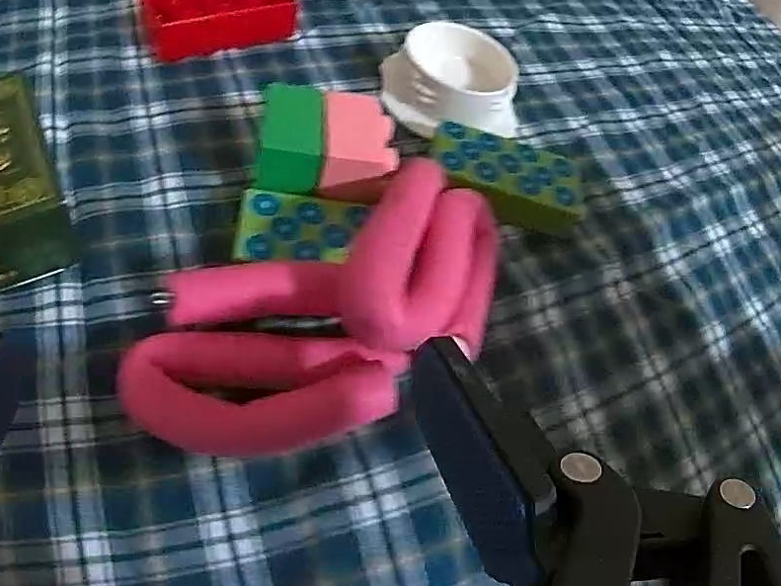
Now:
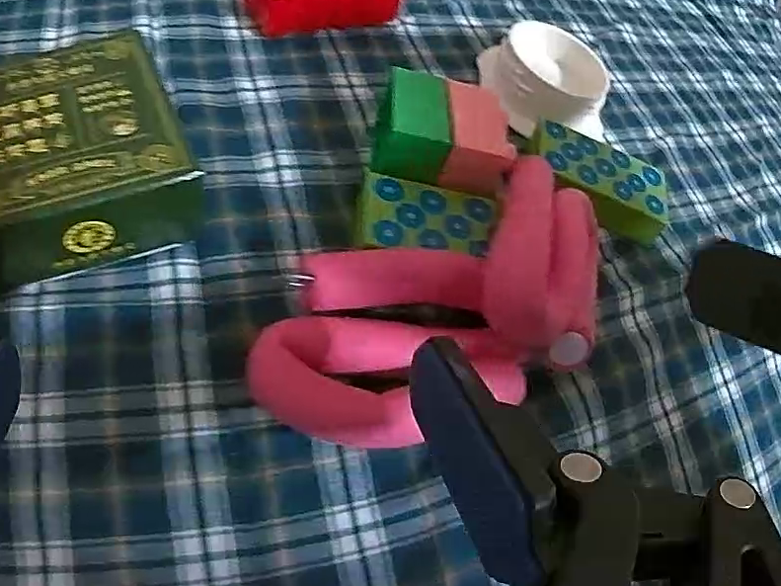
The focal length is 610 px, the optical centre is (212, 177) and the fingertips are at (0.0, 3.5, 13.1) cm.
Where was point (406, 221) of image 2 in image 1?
[279, 234]
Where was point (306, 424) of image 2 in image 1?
[173, 435]
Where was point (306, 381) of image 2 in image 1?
[172, 395]
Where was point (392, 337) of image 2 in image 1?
[258, 348]
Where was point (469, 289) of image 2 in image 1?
[327, 296]
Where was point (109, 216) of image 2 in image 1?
out of view
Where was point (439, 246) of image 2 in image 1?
[311, 257]
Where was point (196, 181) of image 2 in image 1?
[64, 209]
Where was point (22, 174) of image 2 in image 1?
out of view
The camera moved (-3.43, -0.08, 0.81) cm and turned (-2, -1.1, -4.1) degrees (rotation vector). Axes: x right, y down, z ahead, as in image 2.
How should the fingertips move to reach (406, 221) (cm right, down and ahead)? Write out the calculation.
Same point in image 1: (279, 234)
Lens distortion: small
Without the rotation = (279, 234) rotated by (2, 1.1, 4.1) degrees = (287, 218)
Disparity in x = 287 - 406 = -119 px
Pixels from centre = 287 - 212 = 75 px
Depth = (focal length · move right - pixels from centre · move ahead) / disparity = (610 · (-3.43) - 75 · 0.81) / (-119) = (-2092.3 - 60.75) / (-119) = -2153.05 / (-119) = 18.1 cm
Right of the camera ≈ 6.0 cm
Down from the camera ≈ 1.4 cm
Offset = (right, down, depth) - fingertips = (6.0, 1.4, 18.1) - (0.0, 3.5, 13.1) = (6.0, -2.1, 5.0) cm
Between the fingers? no
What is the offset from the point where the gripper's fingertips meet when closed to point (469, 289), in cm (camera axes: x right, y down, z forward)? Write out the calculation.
Same point in image 1: (327, 296)
Lens distortion: too large to triangulate
Depth ≈ 15.1 cm
Right of the camera ≈ 6.9 cm
Down from the camera ≈ 3.0 cm
Offset = (right, down, depth) - fingertips = (6.9, 3.0, 15.1) - (0.0, 3.5, 13.1) = (6.9, -0.5, 2.0) cm
Between the fingers? no
